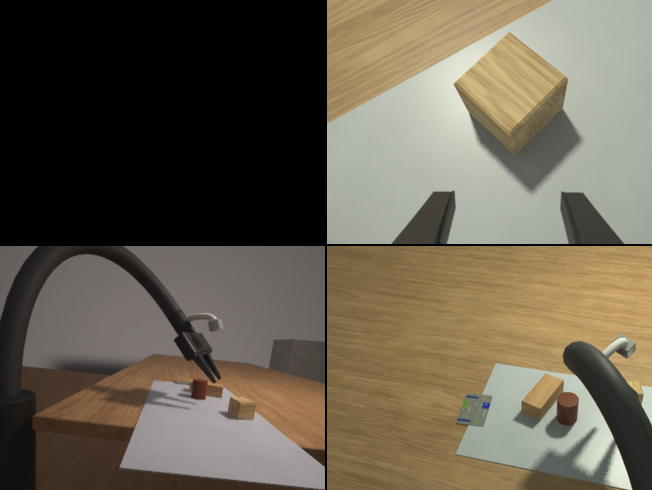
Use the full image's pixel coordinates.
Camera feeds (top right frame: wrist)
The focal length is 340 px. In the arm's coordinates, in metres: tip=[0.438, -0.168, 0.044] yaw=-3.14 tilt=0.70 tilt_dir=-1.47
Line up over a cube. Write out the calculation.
Cube: at (513, 92)
Going straight down, the gripper lands at: (518, 215)
Offset right in the picture ≈ -0.001 m
Offset up in the picture ≈ 0.051 m
Picture right, in the arm's axes = (cos(yaw), sin(yaw)) = (cos(-3.14), sin(-3.14)) = (-1.000, -0.002)
Picture up, in the arm's axes = (-sin(yaw), cos(yaw)) = (0.002, -1.000)
Move = offset right × picture right + offset up × picture up = -0.001 × (-1.000, -0.002) + 0.051 × (0.002, -1.000) = (0.001, -0.051) m
Target = tip + move = (0.438, -0.168) + (0.001, -0.051) = (0.439, -0.219) m
Length of the move = √(0.001² + (-0.051)²) = 0.051 m
Lined up to begin with (within 0.02 m)? 0.051 ≥ 0.02, so no
